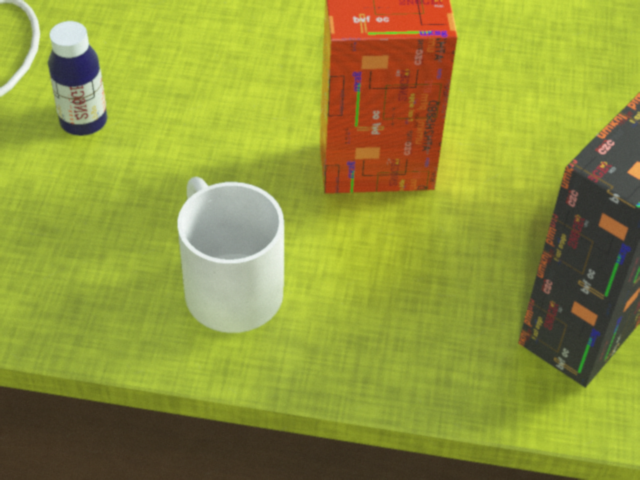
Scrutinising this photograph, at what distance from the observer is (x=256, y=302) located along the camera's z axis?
0.92 metres

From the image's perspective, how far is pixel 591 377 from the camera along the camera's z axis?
3.007 ft

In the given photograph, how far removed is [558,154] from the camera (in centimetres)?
107.5

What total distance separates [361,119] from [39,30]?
1.216ft

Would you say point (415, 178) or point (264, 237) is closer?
point (264, 237)

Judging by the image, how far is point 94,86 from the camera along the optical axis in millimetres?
1040

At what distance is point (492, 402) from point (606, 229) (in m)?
0.18

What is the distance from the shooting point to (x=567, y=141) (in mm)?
1086

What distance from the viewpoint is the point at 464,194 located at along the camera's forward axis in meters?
1.04

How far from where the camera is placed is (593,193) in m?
0.79

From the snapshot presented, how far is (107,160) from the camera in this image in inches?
41.60

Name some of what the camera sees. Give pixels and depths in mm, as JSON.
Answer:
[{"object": "box", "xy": [384, 93], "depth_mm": 950}]

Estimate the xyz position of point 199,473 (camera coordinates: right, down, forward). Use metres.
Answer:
(-0.165, 0.321, 1.668)

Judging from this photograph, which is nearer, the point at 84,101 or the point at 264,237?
the point at 264,237

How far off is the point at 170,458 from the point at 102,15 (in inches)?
28.54

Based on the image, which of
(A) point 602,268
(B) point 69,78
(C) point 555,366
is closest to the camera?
(A) point 602,268

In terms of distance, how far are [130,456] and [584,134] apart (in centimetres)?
86.8

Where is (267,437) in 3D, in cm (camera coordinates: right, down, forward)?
(-7.4, 27.7, 170.6)
